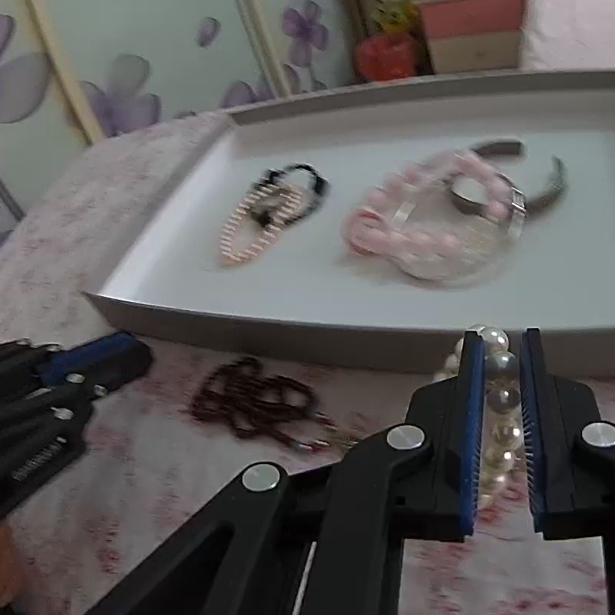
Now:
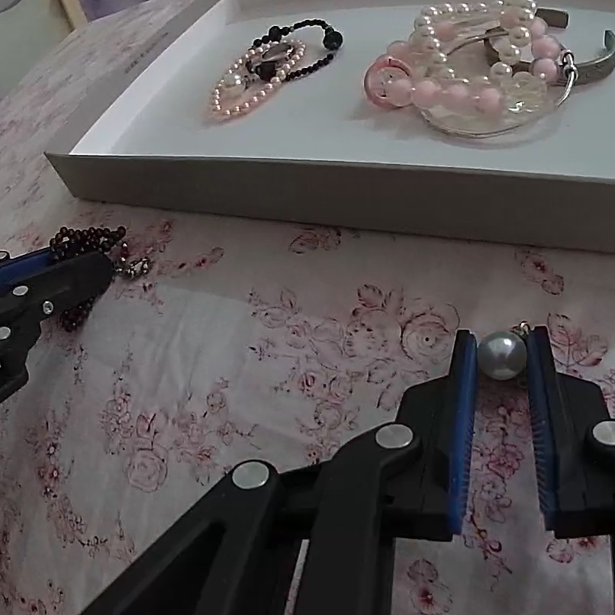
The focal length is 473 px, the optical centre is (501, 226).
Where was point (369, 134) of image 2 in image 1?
[354, 280]
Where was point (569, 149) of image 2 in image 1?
[518, 284]
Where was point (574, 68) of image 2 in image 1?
[521, 208]
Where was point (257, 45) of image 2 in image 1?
[257, 189]
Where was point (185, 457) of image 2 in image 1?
hidden
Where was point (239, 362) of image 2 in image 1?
hidden
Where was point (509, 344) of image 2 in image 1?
hidden
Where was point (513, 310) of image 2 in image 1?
hidden
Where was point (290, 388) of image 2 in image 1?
hidden
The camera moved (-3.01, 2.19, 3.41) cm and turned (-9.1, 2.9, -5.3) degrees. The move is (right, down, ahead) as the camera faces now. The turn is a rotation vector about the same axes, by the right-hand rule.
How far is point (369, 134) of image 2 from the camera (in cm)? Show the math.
In image 1: (354, 280)
Lens distortion: too large to triangulate
Depth by eye: about 18.9 cm
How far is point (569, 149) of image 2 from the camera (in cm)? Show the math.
In image 1: (518, 284)
Lens distortion: small
Corrected for the turn = (518, 284) rotated by (9.1, -2.9, 5.3) degrees = (492, 209)
Parallax in x = 492 - 569 = -77 px
Pixels from centre = 492 - 501 = -9 px
Depth = (focal length * move right - pixels from centre * move ahead) / parallax = (473 * (-3.01) - (-9) * 3.41) / (-77) = (-1423.73 - (-30.69)) / (-77) = -1393.04 / (-77) = 18.1 cm
